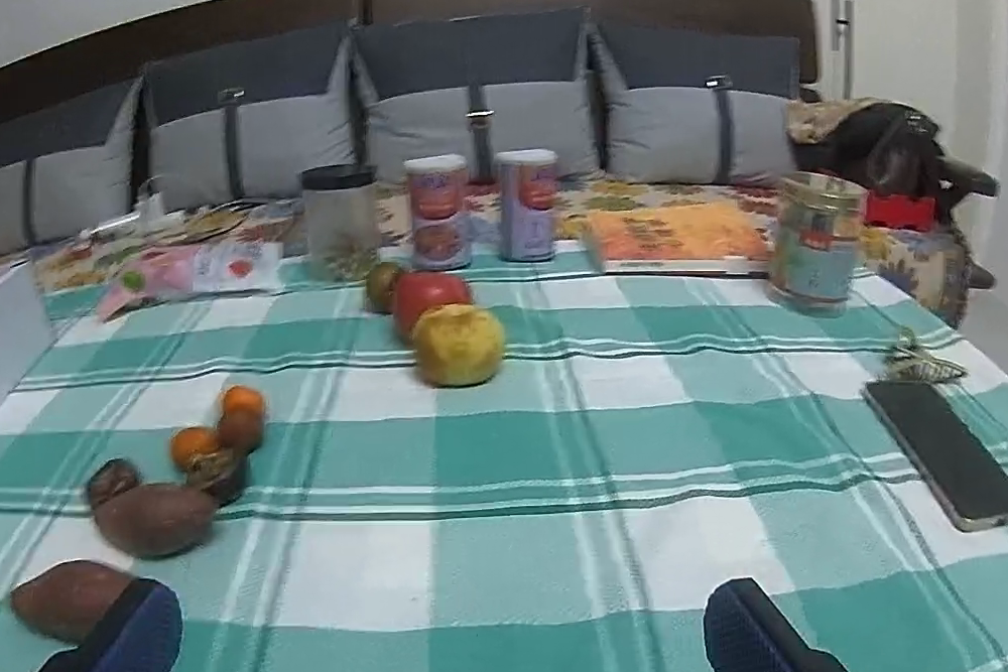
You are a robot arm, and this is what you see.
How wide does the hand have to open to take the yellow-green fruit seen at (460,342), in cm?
Somewhere near 6.4 centimetres.
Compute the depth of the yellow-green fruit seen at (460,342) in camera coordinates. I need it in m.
0.422 metres or so.
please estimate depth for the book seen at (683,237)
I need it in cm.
Its depth is about 64.0 centimetres.
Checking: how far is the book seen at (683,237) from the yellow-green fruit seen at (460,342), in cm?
Roughly 36.9 centimetres.
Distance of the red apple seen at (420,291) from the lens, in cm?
48.1 centimetres.
